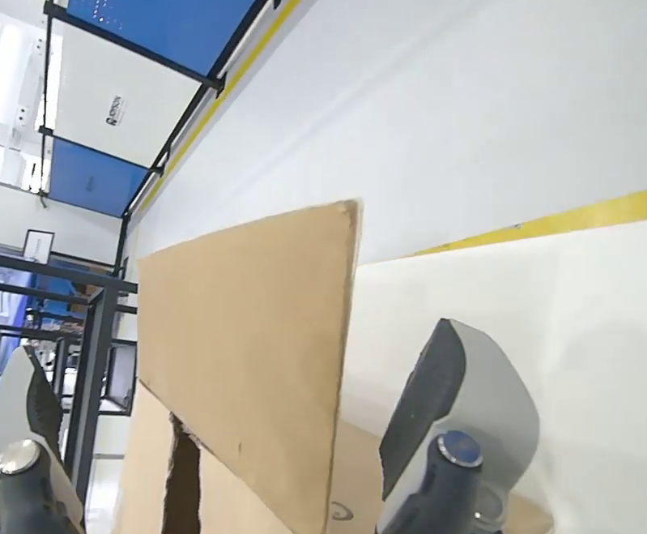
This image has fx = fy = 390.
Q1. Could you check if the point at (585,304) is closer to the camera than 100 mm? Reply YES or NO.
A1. NO

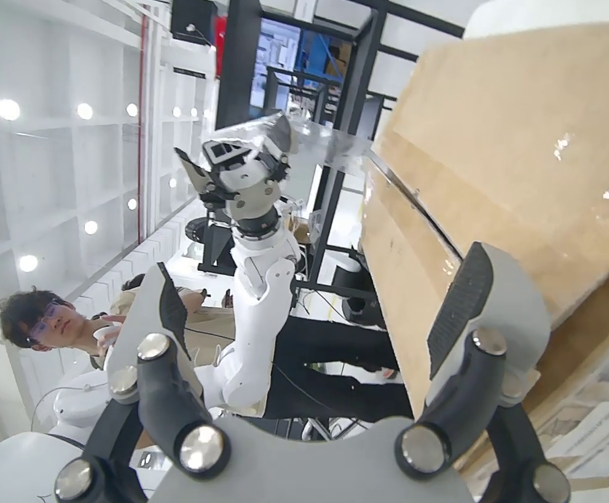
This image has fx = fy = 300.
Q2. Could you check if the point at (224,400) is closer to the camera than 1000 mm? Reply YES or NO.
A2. YES

